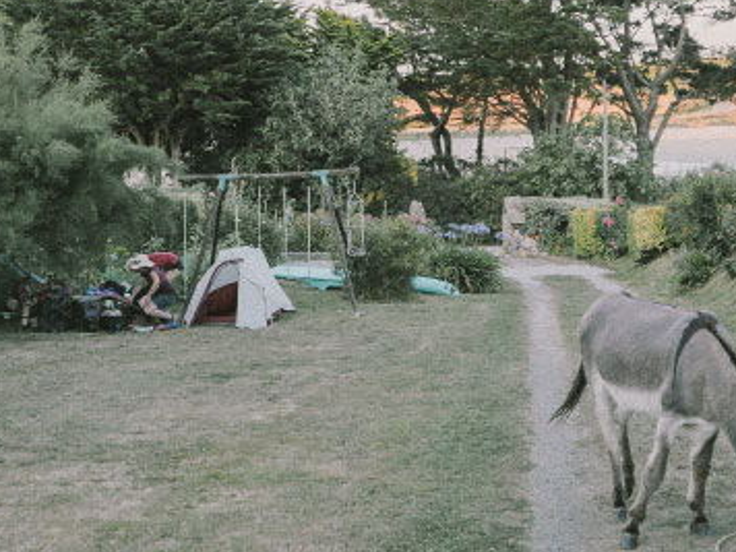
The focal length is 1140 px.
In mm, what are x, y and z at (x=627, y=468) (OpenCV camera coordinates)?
(1692, 1246, 7486)

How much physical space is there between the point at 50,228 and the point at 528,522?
1102cm

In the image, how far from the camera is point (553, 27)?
147 ft

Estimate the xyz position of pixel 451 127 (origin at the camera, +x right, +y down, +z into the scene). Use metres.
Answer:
(4.44, -7.89, 59.96)

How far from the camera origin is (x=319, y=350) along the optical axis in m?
16.2

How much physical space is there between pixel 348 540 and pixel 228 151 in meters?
36.4

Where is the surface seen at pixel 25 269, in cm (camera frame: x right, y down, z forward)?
(-554, -12, 1868)

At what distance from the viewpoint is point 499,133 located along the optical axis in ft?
212

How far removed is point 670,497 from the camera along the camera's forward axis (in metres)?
7.99

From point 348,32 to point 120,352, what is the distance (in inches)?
1569

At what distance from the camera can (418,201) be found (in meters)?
46.4

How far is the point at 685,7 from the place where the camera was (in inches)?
1746

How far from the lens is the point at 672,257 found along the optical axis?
2550cm

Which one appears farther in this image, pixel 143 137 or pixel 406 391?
pixel 143 137

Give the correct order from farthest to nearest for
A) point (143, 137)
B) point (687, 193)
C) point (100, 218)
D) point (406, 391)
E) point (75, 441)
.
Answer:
1. point (143, 137)
2. point (687, 193)
3. point (100, 218)
4. point (406, 391)
5. point (75, 441)

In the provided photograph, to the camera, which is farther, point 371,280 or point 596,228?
point 596,228

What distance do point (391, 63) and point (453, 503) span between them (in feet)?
158

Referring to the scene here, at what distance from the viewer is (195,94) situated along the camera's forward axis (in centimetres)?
4013

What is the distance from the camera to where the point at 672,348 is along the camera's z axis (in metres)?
6.69

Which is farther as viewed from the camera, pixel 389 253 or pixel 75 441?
pixel 389 253

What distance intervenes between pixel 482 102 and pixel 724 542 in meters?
49.7

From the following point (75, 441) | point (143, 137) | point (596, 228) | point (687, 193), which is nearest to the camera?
point (75, 441)

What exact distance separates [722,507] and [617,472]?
0.87m
